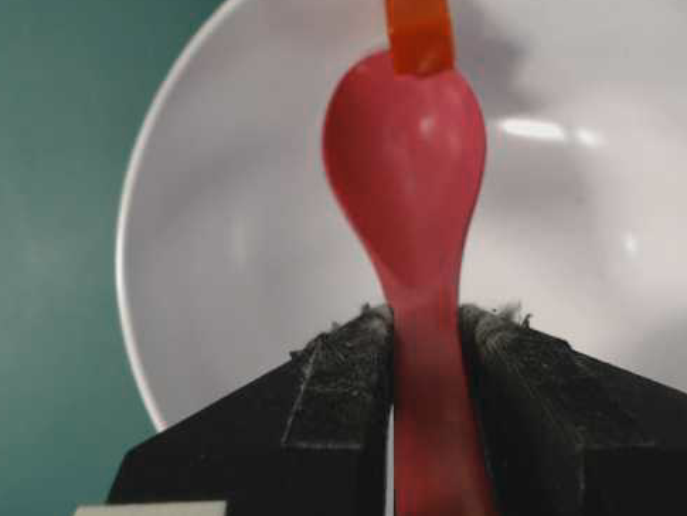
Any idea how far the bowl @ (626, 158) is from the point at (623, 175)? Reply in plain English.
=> About 0.4 centimetres, straight-line.
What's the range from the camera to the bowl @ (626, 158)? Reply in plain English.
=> Around 23.3 centimetres.
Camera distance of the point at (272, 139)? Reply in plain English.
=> That's 24.2 centimetres.
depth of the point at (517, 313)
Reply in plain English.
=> The depth is 24.3 centimetres.
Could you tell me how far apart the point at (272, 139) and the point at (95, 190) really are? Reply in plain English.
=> I get 7.3 centimetres.
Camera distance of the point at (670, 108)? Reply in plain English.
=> It's 21.8 centimetres away.
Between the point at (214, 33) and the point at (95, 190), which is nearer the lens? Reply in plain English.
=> It looks like the point at (214, 33) is nearer.
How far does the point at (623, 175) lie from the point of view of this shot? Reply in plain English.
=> It's 23.4 centimetres away.
